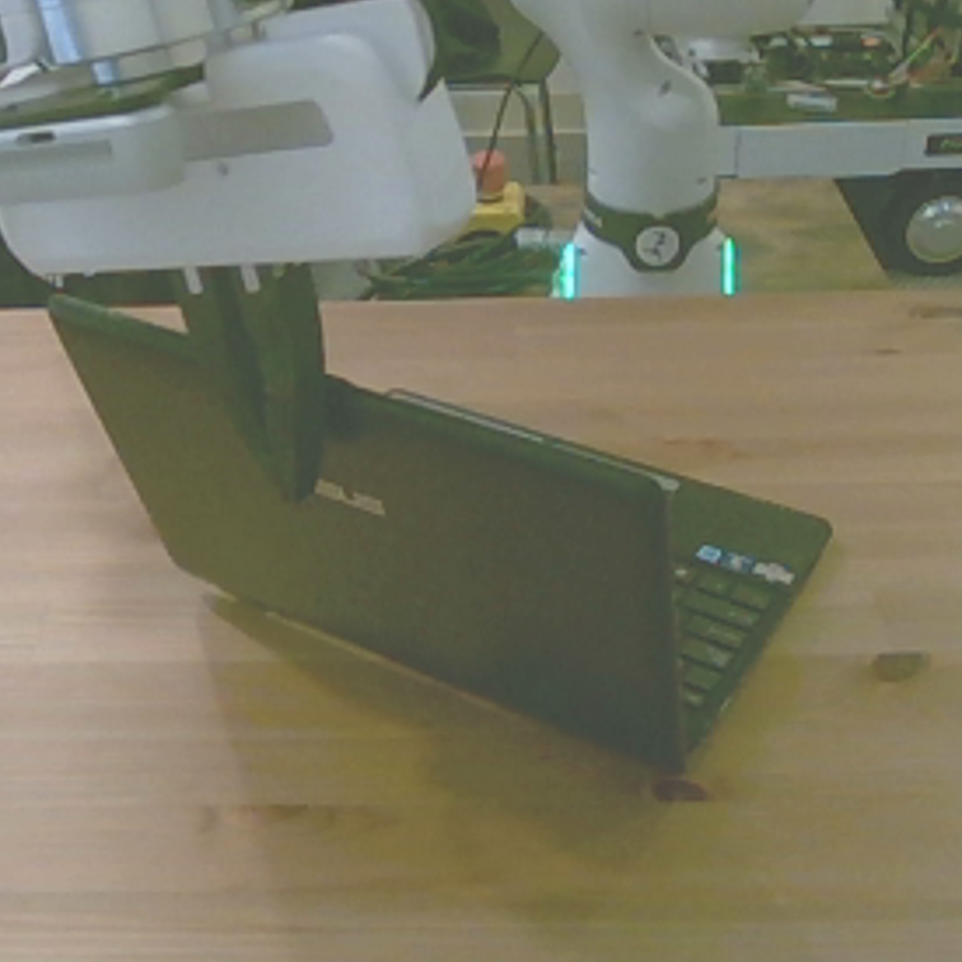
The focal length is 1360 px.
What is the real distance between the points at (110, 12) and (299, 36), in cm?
5.9
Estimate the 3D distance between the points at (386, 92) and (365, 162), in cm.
2.4
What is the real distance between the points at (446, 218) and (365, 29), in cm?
6.2
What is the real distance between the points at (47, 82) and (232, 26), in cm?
7.7
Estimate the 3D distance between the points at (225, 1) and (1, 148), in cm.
12.5
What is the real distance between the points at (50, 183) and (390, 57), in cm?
15.7
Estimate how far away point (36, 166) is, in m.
0.500
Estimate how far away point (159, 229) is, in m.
0.480
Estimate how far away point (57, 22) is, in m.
0.428
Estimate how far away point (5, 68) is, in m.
0.462
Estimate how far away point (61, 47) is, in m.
0.433
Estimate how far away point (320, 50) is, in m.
0.414
